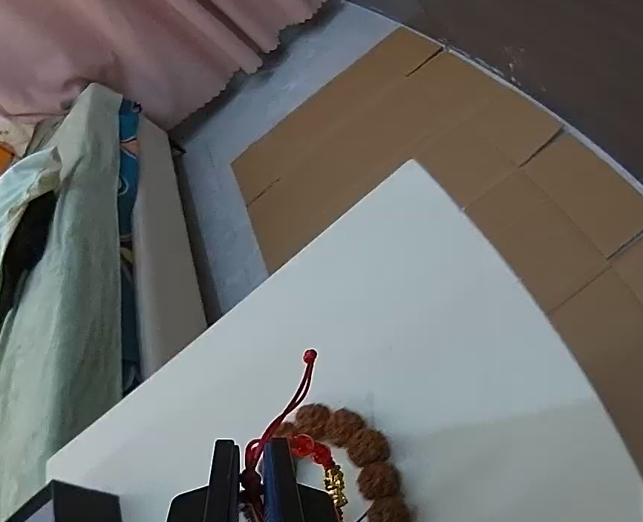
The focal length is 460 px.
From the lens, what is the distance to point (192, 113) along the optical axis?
5.622 feet

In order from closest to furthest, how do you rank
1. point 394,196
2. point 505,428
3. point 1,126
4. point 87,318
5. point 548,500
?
point 548,500 → point 505,428 → point 394,196 → point 87,318 → point 1,126

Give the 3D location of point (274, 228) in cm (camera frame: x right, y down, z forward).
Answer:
(-11.0, -7.8, 108.1)

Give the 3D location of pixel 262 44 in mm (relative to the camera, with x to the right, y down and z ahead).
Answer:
(-175, -763, 1466)

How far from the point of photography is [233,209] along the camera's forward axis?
122.5 centimetres

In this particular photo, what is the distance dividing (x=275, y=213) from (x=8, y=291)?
2.077 ft

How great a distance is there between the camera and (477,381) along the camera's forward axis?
190 millimetres

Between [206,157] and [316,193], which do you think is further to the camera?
[206,157]

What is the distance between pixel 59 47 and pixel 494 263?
151.7 centimetres

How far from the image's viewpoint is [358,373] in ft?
0.755

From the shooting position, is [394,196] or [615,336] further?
[615,336]

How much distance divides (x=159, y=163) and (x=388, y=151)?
681 mm

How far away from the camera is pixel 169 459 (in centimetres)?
27.8

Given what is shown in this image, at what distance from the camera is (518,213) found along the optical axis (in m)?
0.718

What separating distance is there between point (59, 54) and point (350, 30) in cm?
93.9

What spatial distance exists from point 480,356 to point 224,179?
1.232 metres

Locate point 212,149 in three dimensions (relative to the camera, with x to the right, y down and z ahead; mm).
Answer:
(-354, -384, 1493)

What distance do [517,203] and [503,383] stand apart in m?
0.624

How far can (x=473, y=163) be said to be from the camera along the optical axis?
2.707 feet

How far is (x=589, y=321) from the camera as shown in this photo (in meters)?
0.567

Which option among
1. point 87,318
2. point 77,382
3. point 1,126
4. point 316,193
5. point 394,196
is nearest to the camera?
point 394,196

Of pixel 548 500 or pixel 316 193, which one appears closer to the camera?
pixel 548 500

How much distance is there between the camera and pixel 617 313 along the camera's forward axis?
54.6cm
